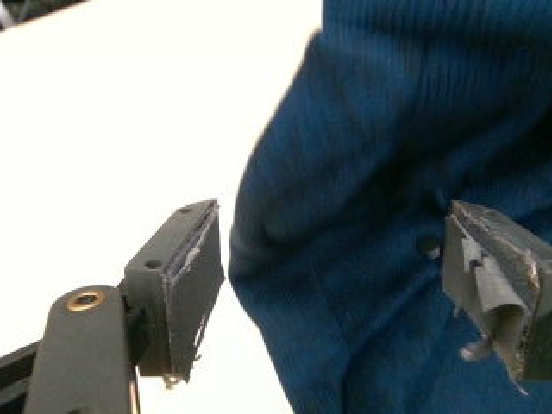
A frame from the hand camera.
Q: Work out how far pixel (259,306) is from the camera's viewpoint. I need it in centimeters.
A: 17.3 cm
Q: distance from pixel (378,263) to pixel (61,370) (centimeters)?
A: 13.7 cm
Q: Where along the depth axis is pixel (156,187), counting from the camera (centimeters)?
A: 24.2 cm
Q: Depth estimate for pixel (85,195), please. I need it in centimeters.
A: 24.2 cm
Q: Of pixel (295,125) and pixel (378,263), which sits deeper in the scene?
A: pixel (378,263)
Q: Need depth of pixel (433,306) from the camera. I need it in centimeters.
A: 16.4 cm
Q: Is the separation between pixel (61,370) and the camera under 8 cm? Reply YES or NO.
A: YES
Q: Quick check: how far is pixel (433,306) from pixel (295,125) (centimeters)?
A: 10.5 cm
